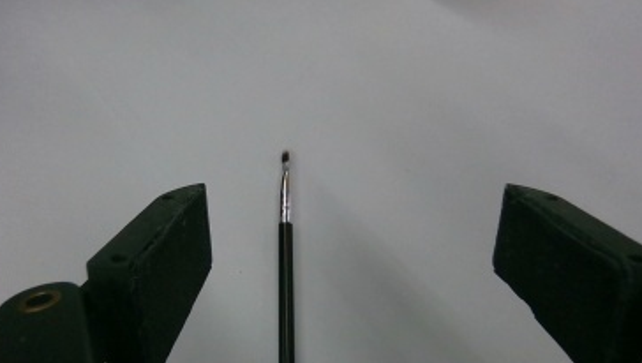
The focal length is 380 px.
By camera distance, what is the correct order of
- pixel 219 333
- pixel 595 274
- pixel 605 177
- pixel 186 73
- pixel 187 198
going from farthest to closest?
pixel 186 73 → pixel 605 177 → pixel 219 333 → pixel 187 198 → pixel 595 274

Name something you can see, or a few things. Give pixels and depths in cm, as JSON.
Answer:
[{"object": "thin brush", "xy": [286, 268], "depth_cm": 15.5}]

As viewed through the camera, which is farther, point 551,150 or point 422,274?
point 551,150

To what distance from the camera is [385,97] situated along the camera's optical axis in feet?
0.65

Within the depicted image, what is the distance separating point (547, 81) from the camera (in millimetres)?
203

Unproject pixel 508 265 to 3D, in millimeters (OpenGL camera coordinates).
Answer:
(46, -21, -94)

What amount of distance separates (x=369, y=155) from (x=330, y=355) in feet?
0.29

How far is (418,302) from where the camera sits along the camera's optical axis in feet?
0.49

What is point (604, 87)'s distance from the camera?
20.2cm

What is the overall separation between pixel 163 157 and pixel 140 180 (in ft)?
0.05

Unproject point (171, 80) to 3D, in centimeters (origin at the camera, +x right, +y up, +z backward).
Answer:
(-7.9, 5.4, -20.1)

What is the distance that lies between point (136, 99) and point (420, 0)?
0.17 m

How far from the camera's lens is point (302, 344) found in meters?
0.14

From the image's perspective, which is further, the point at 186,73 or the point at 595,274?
the point at 186,73

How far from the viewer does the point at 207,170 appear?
0.581 ft

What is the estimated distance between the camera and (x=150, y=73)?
0.666 feet

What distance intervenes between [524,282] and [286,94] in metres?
0.14

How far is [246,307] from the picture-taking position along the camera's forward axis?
0.490 feet
